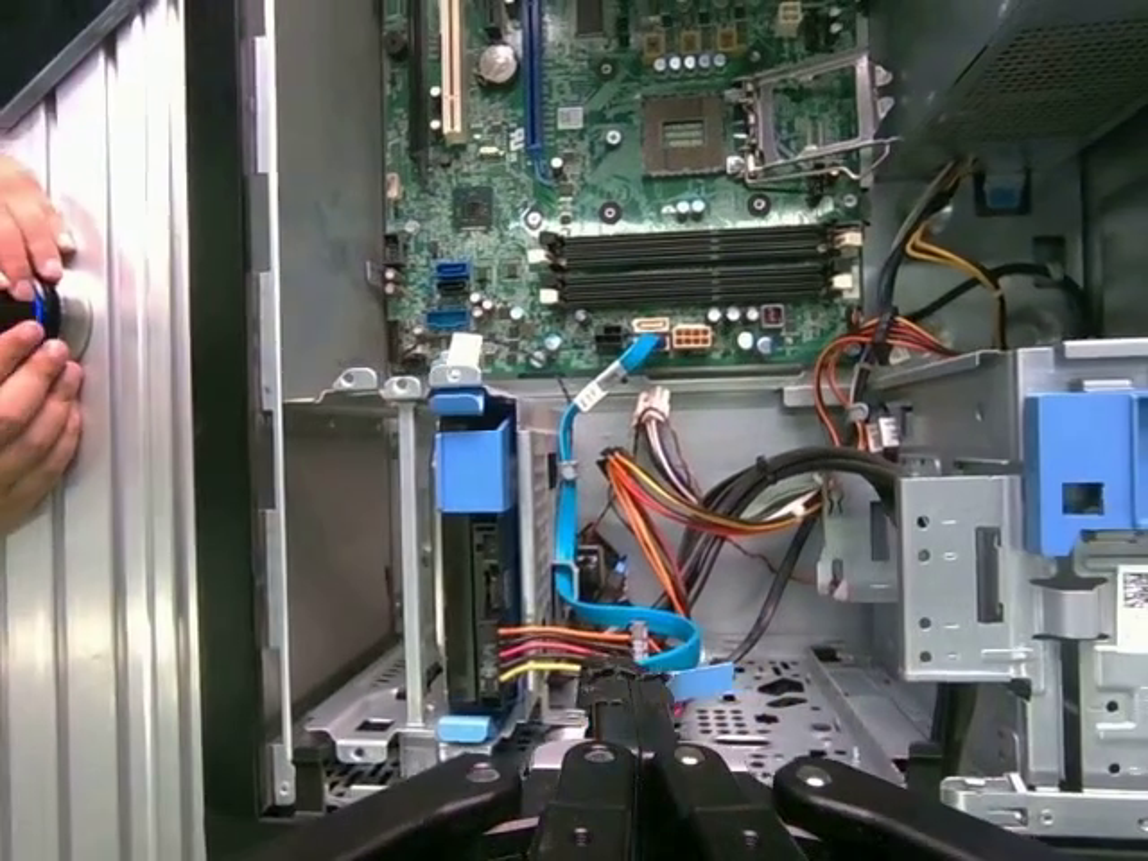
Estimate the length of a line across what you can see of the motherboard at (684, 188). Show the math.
Physical size ~ 24.6 cm
Endpoints: (388, 188), (863, 188)
Apparent size = 863 - 388 = 475 px
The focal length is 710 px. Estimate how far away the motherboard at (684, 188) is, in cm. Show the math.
Depth = focal length * physical size / apparent size = 710 * 24.6 / 475 = 36.8 cm
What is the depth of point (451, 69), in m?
0.37
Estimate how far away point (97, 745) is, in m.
0.42
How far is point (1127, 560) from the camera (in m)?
0.20
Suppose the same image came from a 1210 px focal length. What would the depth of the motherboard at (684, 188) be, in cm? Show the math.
Depth = focal length * physical size / apparent size = 1210 * 24.6 / 475 = 62.7 cm
